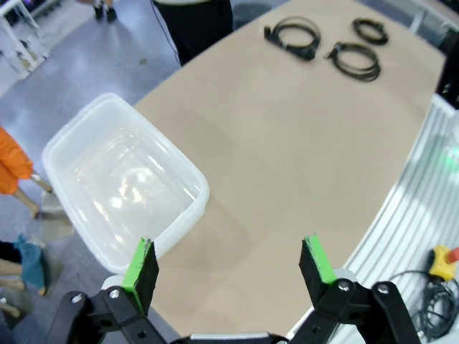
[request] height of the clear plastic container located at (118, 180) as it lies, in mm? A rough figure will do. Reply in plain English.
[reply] The clear plastic container located at (118, 180) rises 113 mm from the work surface.
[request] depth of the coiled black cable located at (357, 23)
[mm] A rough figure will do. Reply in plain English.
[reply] The range from the camera to the coiled black cable located at (357, 23) is 708 mm.
